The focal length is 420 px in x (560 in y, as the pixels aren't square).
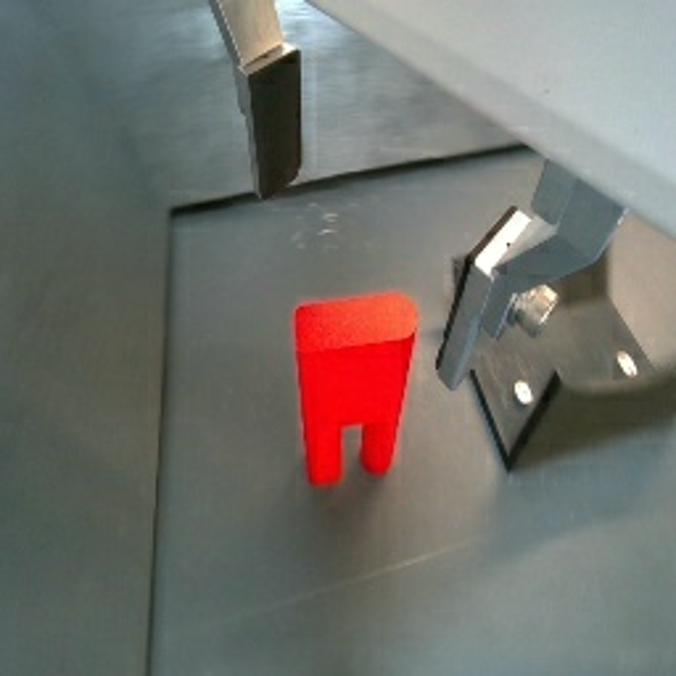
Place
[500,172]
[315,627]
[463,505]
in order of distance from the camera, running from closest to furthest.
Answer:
[315,627] → [463,505] → [500,172]

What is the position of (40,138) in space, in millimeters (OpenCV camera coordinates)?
(-193, -101, 273)

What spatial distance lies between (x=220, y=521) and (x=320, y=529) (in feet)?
0.190

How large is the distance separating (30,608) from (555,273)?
0.216 metres

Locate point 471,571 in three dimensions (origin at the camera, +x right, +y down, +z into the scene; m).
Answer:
(0.077, 0.094, 0.223)

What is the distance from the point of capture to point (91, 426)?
0.223 meters

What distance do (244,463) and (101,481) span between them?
0.077m

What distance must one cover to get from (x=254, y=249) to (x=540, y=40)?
0.966 feet

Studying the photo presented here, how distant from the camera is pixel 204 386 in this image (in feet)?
0.917

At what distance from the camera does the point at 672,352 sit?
0.288m

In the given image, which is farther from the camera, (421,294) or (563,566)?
(421,294)

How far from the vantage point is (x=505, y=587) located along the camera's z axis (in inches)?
8.63

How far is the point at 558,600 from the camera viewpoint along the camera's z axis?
216mm

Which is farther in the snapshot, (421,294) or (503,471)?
(421,294)

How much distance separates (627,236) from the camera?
1.125 ft

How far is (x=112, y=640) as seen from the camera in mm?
190

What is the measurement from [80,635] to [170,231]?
24.0cm

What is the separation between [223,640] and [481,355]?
20.4cm

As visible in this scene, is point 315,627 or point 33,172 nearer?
point 315,627

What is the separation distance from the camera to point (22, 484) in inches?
7.37

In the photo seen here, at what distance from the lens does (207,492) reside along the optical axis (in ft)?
0.805

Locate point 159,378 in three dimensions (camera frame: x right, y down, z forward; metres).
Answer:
(-0.112, 0.019, 0.271)

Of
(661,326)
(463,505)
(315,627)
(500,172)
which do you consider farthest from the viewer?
(500,172)
